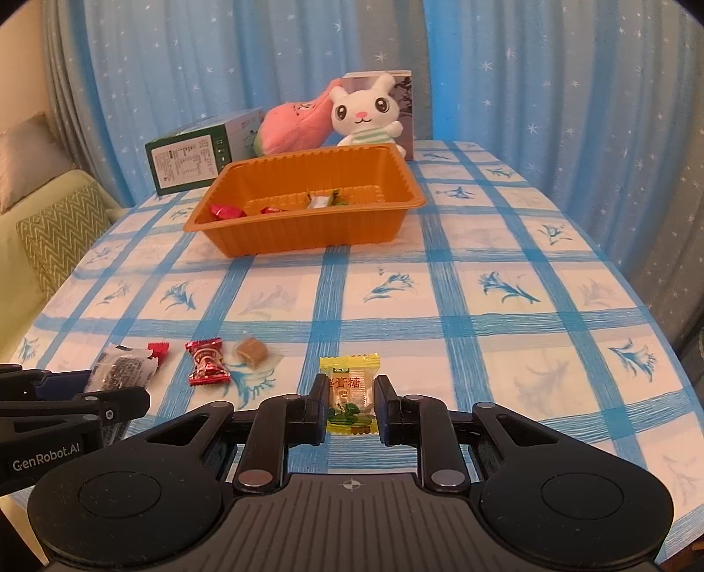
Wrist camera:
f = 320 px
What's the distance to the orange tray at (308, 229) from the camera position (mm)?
356

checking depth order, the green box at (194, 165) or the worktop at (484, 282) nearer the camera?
worktop

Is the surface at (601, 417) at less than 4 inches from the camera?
No.

